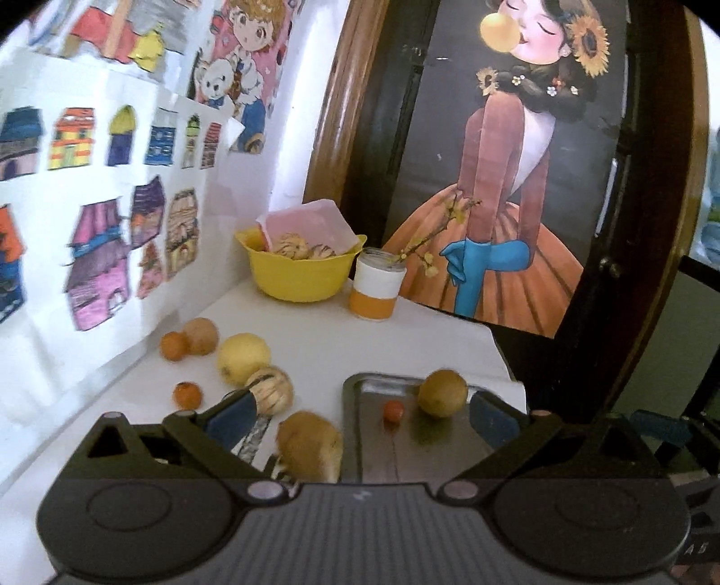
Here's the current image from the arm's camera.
Depth to the surface at (418, 477), please.
[A] 0.56 m [B] 0.28 m
[B] 0.28 m
Check the photo: how much farther is the surface at (275, 274) than the surface at (96, 379)?
[A] 0.25 m [B] 0.16 m
[A] 0.25 m
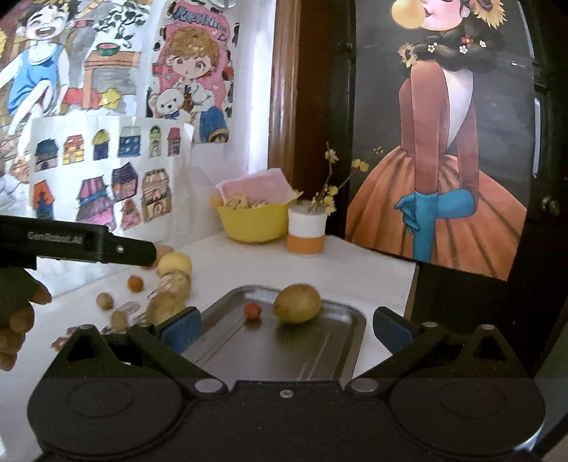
Depth to the surface at (266, 317), please.
[A] 0.36 m [B] 0.61 m [C] 0.21 m
[A] 0.36 m
Check the photo: how much farther is the surface at (93, 94) than the surface at (402, 370)?
[A] 0.62 m [B] 0.25 m [C] 0.39 m [D] 0.99 m
[B] 0.25 m
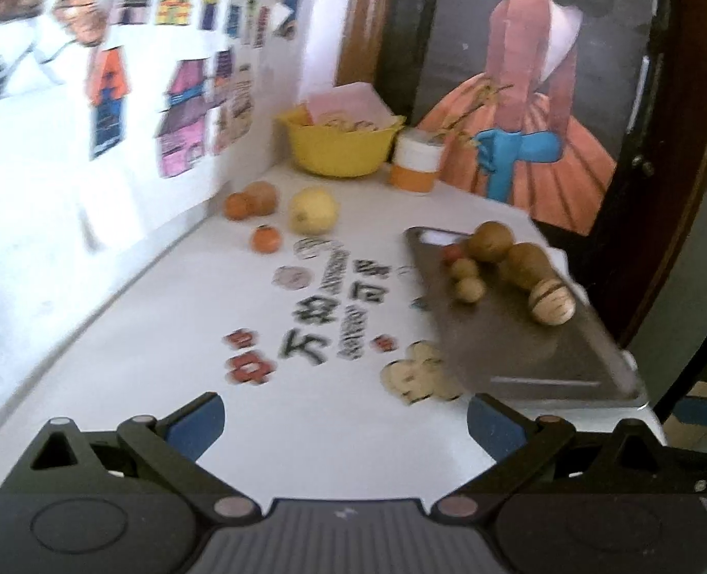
Depth to the surface at (252, 249), please.
[A] 0.20 m [B] 0.38 m
[B] 0.38 m
Check the photo: how much farther is the surface at (126, 148) than the surface at (398, 473)?
[A] 0.09 m [B] 0.04 m
[B] 0.04 m
